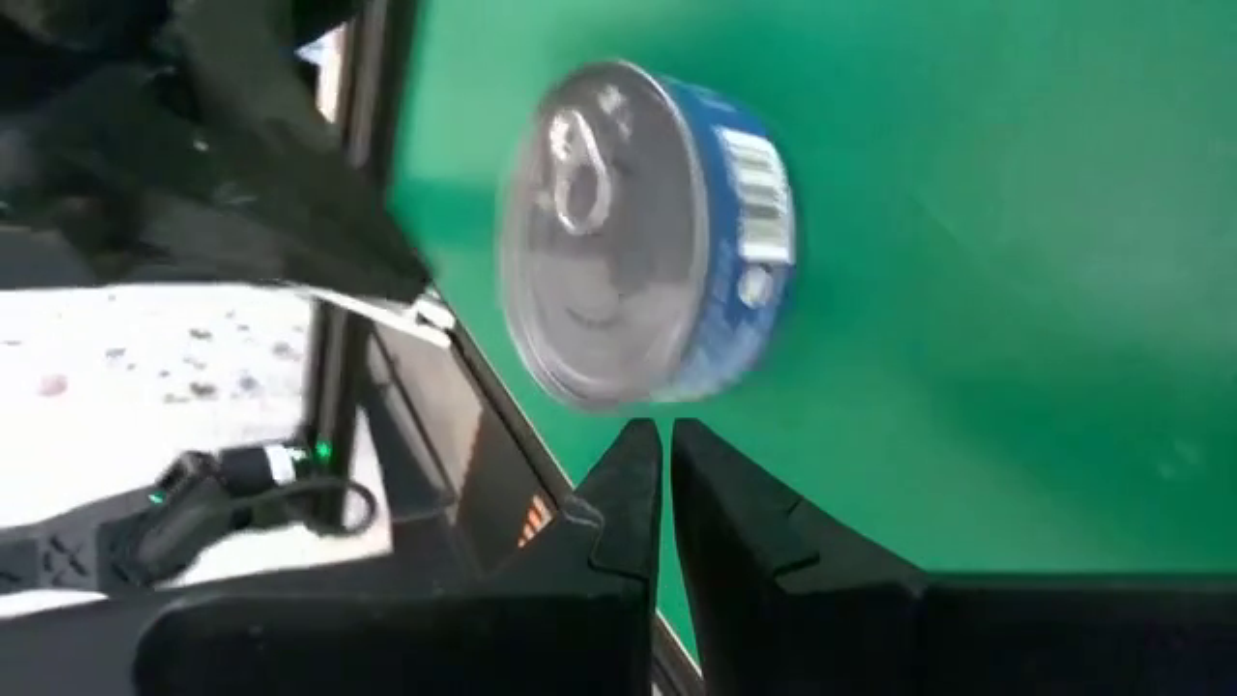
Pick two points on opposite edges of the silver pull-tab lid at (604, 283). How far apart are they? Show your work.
Actual size ≈ 7.9 cm
Opposite edges: (604, 64), (604, 403)
Apparent size = 403 − 64 = 339 px
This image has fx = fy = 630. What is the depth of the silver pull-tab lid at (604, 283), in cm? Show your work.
Depth = focal length × actual size / apparent size = 630 × 7.9 / 339 = 14.7 cm
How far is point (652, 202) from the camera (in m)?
0.137
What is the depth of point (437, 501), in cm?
239.9
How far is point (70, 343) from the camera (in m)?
2.504
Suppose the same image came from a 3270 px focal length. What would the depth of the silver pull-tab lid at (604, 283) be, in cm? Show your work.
Depth = focal length × actual size / apparent size = 3270 × 7.9 / 339 = 76.2 cm
